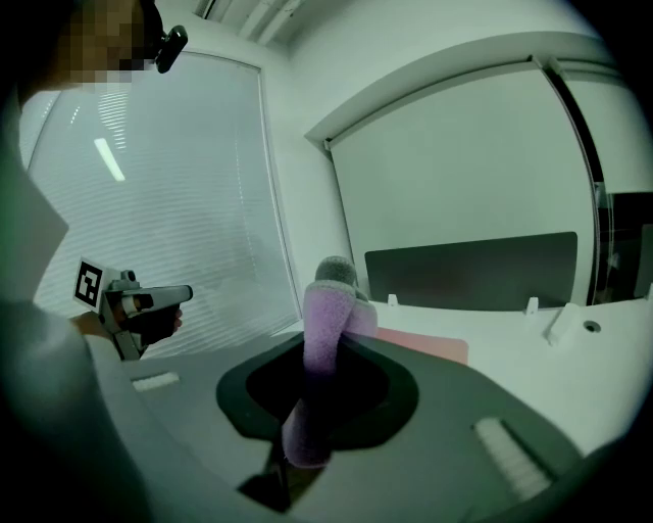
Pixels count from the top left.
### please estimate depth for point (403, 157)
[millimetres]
Approximately 644 mm.

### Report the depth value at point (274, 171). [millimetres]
Roughly 718 mm from the viewpoint.

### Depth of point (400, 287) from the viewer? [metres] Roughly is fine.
0.61 m or so.

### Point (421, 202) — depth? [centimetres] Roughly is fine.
64 cm.

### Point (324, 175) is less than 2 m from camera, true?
yep

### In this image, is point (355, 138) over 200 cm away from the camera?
nope

